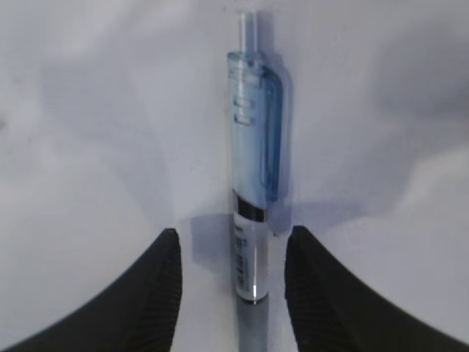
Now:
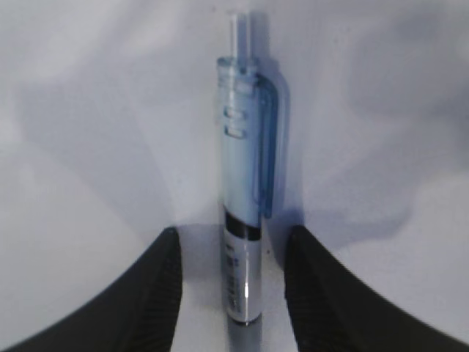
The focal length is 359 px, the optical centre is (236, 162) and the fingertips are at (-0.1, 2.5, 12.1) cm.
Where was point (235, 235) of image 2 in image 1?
[243, 217]
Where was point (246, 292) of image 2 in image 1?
[254, 271]
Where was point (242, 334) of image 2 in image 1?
[250, 312]
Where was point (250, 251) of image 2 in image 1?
[257, 232]
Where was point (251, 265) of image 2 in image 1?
[259, 246]
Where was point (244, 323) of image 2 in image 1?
[252, 301]
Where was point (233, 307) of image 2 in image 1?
[242, 286]
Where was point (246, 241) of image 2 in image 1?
[254, 223]
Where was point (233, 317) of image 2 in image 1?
[242, 296]
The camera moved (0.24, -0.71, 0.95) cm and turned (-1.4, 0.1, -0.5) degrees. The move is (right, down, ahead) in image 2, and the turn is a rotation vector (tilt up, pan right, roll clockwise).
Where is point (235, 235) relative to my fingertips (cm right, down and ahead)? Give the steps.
In image 1: (243, 217)
Lens distortion: small
Without the rotation = (243, 217) rotated by (1.4, -0.1, 0.5) degrees = (242, 208)
Parallax in y = 208 - 235 = -27 px
Pixels from centre = 208 - 162 = 46 px
Depth = (focal length * move down - pixels from centre * move ahead) / parallax = (359 * (-0.71) - 46 * 0.95) / (-27) = (-254.89 - 43.7) / (-27) = -298.59 / (-27) = 11.1 cm
Right of the camera = (x - centre x) * depth / focal length = (235 - 236) * 11.1 / 359 = 0.0 cm
Down from the camera = (y - centre y) * depth / focal length = (235 - 162) * 11.1 / 359 = 2.3 cm
Offset = (right, down, depth) - fingertips = (0.0, 2.3, 11.1) - (-0.1, 2.5, 12.1) = (0.1, -0.2, -1.0) cm
If I closed now, would that point be between the fingertips? yes
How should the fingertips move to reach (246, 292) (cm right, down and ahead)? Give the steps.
In image 1: (254, 271)
Lens distortion: small
Without the rotation = (254, 271) rotated by (1.4, -0.1, 0.5) degrees = (252, 262)
Parallax in y = 262 - 292 = -30 px
Pixels from centre = 262 - 162 = 100 px
Depth = (focal length * move down - pixels from centre * move ahead) / parallax = (359 * (-0.71) - 100 * 0.95) / (-30) = (-254.89 - 95) / (-30) = -349.89 / (-30) = 11.7 cm
Right of the camera = (x - centre x) * depth / focal length = (246 - 236) * 11.7 / 359 = 0.3 cm
Down from the camera = (y - centre y) * depth / focal length = (292 - 162) * 11.7 / 359 = 4.2 cm
Offset = (right, down, depth) - fingertips = (0.3, 4.2, 11.7) - (-0.1, 2.5, 12.1) = (0.4, 1.7, -0.4) cm
If I closed now, would that point be between the fingertips? maybe
